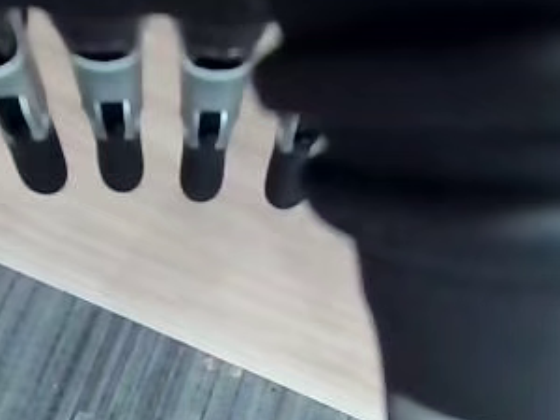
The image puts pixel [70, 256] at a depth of 55.3 cm.
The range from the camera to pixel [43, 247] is 54.6 cm.
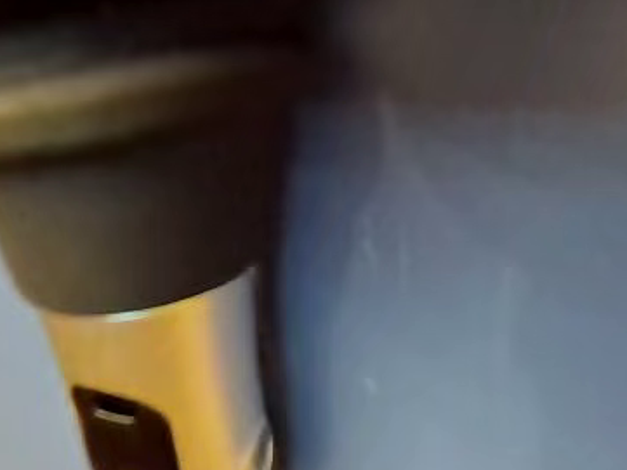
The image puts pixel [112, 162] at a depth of 6.6 cm.
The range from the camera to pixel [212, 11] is 6.4 cm.
